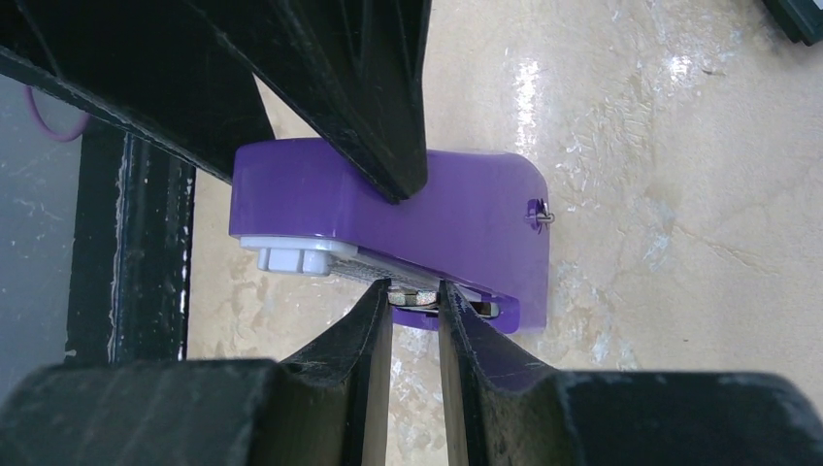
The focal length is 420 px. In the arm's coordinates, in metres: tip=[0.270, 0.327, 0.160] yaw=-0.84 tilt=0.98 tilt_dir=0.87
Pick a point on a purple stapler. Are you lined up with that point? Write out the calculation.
Purple stapler: at (461, 235)
Where the gripper would land if it went straight down: (458, 307)
Error right in the picture ≈ 0.018 m
Error up in the picture ≈ 0.026 m
Picture right, in the arm's axes = (cos(yaw), sin(yaw)) = (cos(-0.84), sin(-0.84)) = (0.667, -0.745)
Picture up, in the arm's axes = (-sin(yaw), cos(yaw)) = (0.745, 0.667)
Move = error right · picture right + error up · picture up = 0.018 · (0.667, -0.745) + 0.026 · (0.745, 0.667) = (0.031, 0.004) m
New position = tip + move = (0.270, 0.327) + (0.031, 0.004) = (0.301, 0.331) m
Length of the move = √(0.031² + 0.004²) = 0.031 m
Lined up (within 0.02 m)? 0.031 ≥ 0.02, so no
